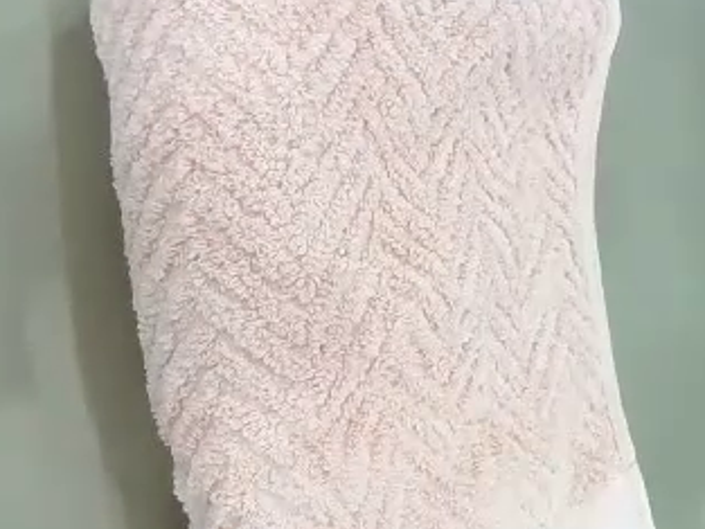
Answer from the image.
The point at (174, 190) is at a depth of 18.3 centimeters.
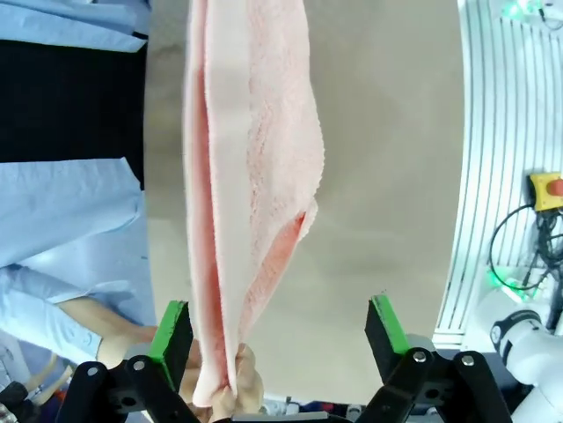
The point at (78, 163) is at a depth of 45.2 centimeters.
